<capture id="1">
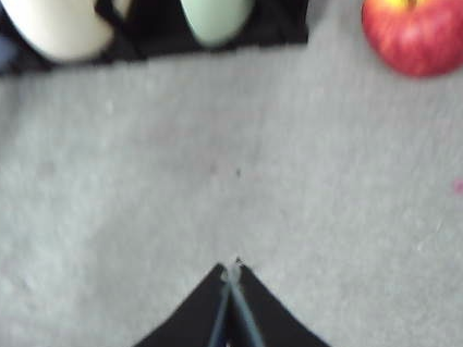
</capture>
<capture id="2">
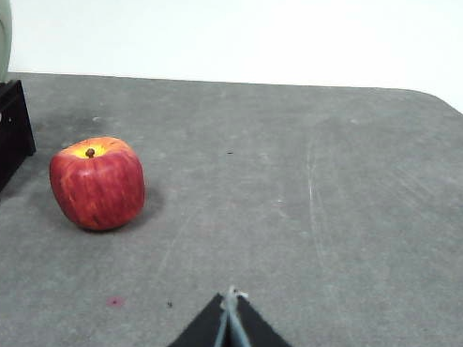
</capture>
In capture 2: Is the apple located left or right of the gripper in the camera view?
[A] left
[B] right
[A]
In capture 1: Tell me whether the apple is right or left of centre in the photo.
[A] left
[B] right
[B]
